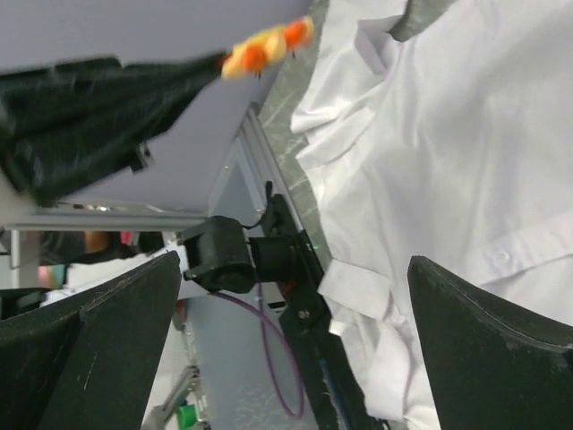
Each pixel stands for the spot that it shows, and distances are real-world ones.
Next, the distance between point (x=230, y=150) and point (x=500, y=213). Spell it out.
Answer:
Fifty-six centimetres.
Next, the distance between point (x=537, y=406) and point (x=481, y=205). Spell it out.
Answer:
Twenty-seven centimetres.
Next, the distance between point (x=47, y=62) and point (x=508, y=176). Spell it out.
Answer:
Fifty-eight centimetres.
